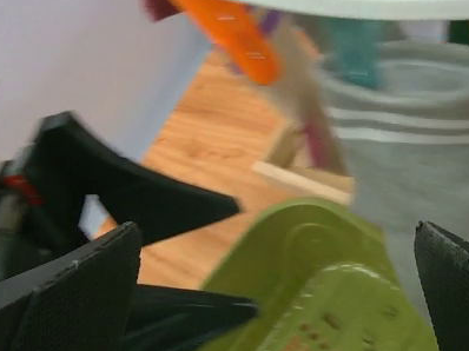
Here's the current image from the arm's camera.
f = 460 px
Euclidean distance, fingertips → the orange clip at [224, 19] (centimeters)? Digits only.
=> 8.2
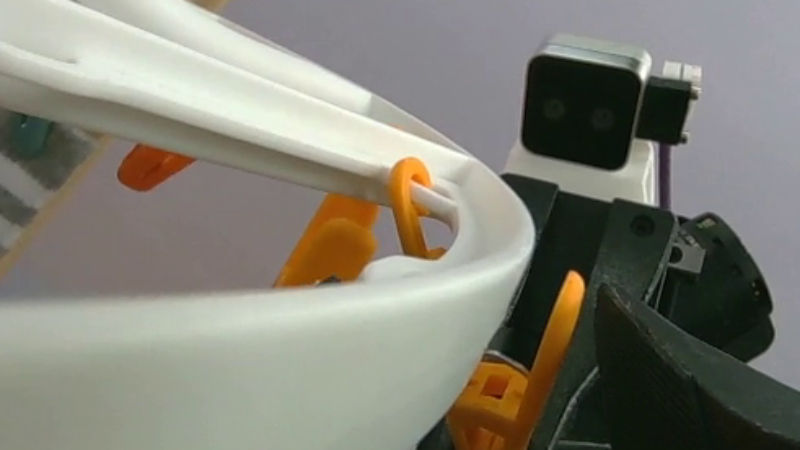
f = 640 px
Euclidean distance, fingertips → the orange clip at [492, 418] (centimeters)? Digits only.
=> 2.7
